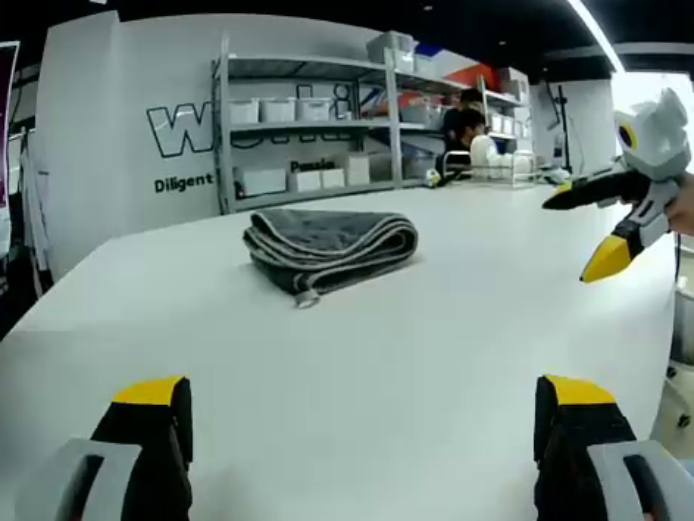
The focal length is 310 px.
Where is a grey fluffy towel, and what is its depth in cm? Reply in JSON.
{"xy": [312, 253], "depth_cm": 33.7}
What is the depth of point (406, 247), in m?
0.400
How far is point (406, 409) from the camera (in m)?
0.153
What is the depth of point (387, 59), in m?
2.576
